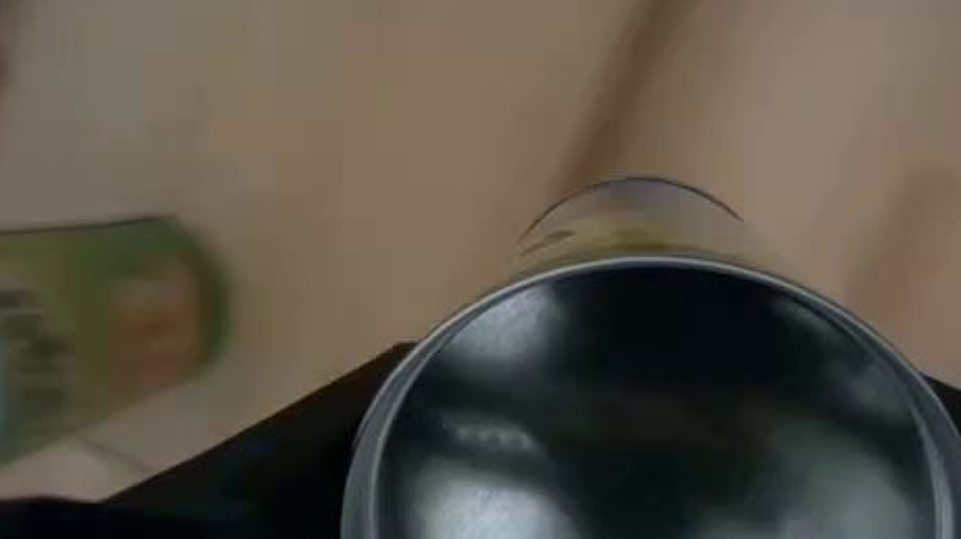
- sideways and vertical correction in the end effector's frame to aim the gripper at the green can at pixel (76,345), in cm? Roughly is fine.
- The in-plane displacement from the gripper axis to the green can at pixel (76,345) amounts to 14 centimetres left and 2 centimetres down.
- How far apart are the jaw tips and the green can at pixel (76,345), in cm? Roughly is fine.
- Around 15 centimetres to the green can at pixel (76,345).
